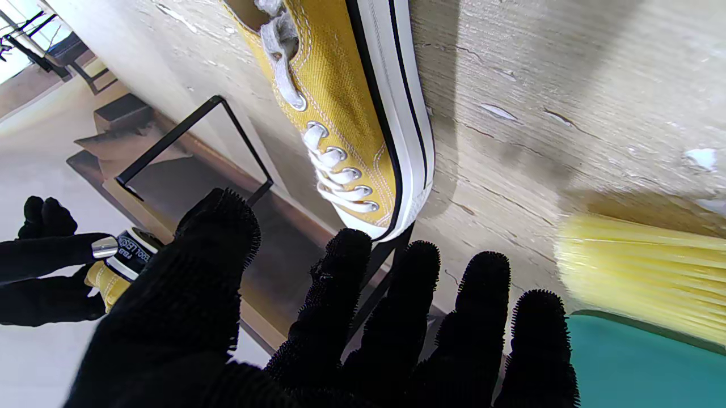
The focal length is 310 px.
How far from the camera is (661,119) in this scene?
0.101m

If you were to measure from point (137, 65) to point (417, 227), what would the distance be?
1.953 feet

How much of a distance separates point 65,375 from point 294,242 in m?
0.411

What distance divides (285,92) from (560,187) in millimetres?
137

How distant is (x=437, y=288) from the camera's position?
409 mm

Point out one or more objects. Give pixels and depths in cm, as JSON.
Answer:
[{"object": "green plastic basket", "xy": [641, 363], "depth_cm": 17.3}]

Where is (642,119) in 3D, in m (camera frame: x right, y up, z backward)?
(0.099, 0.033, -0.105)

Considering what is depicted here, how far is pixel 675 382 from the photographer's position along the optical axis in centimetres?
16.0

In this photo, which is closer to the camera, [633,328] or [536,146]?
[536,146]

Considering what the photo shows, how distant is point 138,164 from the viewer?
33.7 centimetres

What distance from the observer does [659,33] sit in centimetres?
8.5

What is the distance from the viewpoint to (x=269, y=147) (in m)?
0.416

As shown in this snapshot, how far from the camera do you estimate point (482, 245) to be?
24.4cm

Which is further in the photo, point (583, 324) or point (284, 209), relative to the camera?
point (284, 209)

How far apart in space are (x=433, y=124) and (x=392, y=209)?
0.188 feet

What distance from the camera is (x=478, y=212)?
21.2 cm

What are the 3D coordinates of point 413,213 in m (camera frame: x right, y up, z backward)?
(0.040, 0.002, -0.213)

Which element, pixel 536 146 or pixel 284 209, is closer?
pixel 536 146
